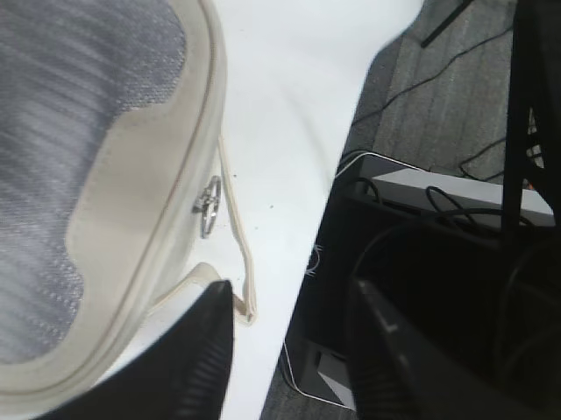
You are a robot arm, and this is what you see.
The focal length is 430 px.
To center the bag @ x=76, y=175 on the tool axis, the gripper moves 7.3 centimetres left and 2.9 centimetres up.
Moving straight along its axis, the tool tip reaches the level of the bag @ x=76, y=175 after 4.2 centimetres.
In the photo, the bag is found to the left of the gripper.
